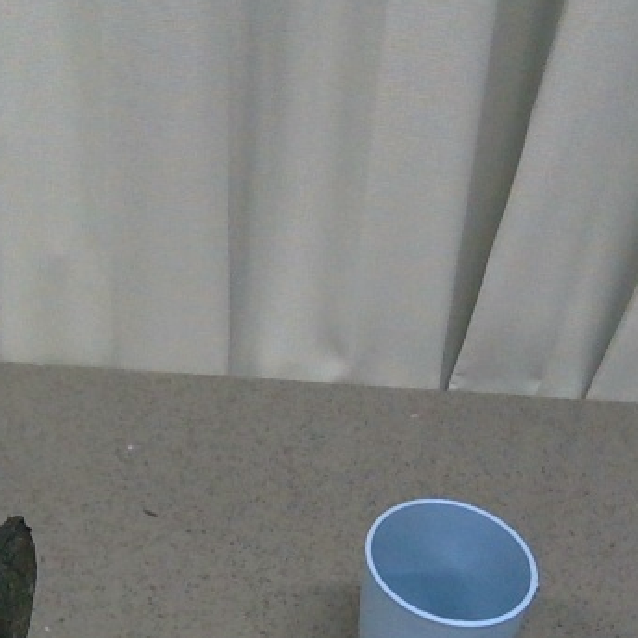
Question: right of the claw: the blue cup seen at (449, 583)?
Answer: Yes.

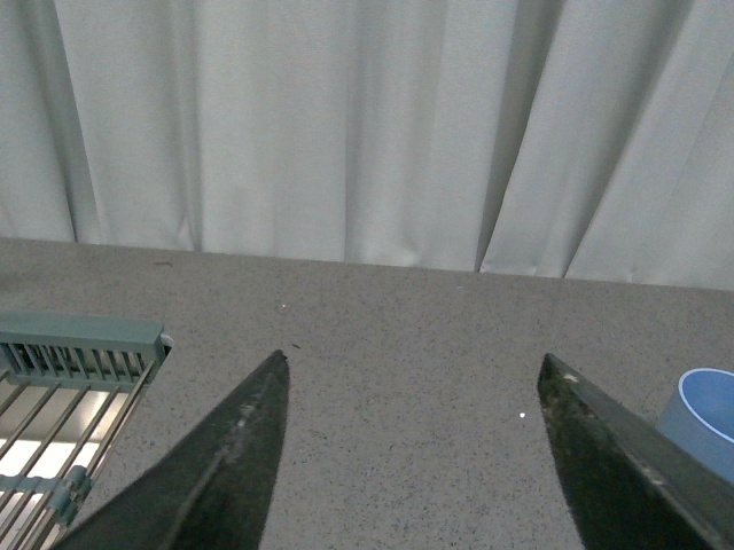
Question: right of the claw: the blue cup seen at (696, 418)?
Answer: Yes.

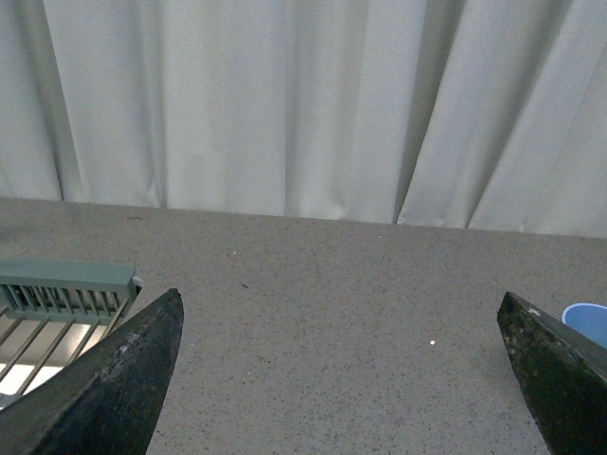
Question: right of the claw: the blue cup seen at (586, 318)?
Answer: Yes.

